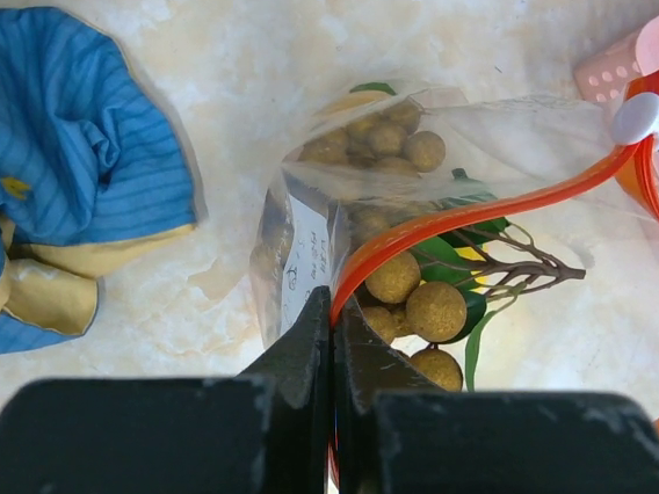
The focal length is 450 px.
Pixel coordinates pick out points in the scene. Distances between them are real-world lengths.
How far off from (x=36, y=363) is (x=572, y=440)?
1.319 feet

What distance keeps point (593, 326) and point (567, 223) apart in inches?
3.76

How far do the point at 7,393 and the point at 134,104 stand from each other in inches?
9.46

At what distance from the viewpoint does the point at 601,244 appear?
384 millimetres

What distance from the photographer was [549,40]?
14.10 inches

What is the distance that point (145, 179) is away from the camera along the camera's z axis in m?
0.313

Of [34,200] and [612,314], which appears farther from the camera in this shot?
[612,314]

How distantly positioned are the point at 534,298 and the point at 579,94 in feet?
0.566

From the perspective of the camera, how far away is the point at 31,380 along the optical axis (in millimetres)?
345

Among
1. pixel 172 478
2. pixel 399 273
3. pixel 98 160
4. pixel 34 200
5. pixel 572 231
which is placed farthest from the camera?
pixel 572 231

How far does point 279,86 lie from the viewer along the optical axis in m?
0.339

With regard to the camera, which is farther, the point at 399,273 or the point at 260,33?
the point at 260,33

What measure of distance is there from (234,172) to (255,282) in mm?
86

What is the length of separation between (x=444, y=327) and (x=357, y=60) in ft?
0.759

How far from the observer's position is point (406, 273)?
204mm

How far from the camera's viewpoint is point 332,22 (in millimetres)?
338

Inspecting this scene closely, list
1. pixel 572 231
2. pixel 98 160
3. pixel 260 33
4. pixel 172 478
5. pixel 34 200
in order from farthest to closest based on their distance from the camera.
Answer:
pixel 572 231, pixel 260 33, pixel 98 160, pixel 34 200, pixel 172 478

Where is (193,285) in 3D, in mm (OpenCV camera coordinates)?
(-105, 30, 350)

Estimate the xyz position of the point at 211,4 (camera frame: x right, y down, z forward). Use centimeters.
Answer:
(-8.6, -17.7, 32.7)

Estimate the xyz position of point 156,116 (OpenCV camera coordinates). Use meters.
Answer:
(-0.122, -0.092, 0.316)

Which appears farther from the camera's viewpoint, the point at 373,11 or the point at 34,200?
the point at 373,11

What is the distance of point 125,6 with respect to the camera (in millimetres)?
321

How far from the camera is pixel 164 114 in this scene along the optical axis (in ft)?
1.088
